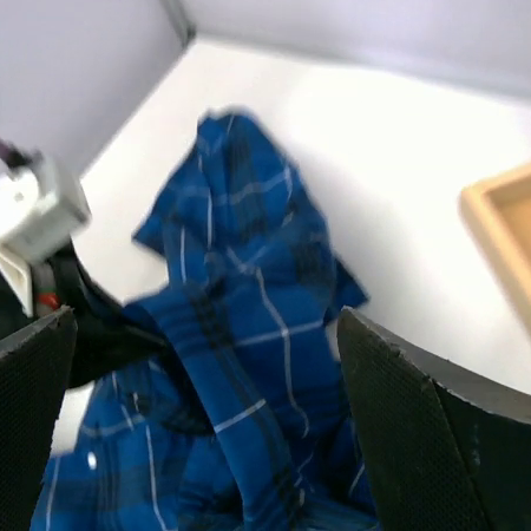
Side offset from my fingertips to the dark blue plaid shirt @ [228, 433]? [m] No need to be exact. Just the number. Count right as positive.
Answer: 0.01
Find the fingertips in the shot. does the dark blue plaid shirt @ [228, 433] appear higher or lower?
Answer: lower
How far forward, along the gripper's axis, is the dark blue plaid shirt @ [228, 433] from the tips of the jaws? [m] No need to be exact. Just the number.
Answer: 0.01
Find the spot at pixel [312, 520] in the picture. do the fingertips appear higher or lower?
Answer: higher
